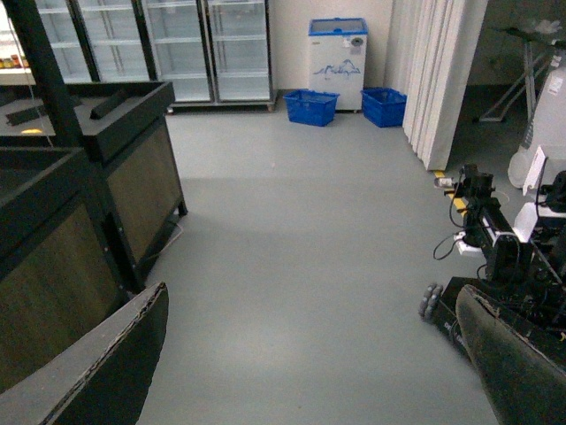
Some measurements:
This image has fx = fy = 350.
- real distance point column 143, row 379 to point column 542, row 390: 8.9 cm
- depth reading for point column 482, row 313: 8.8 cm
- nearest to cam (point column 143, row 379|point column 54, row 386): point column 54, row 386
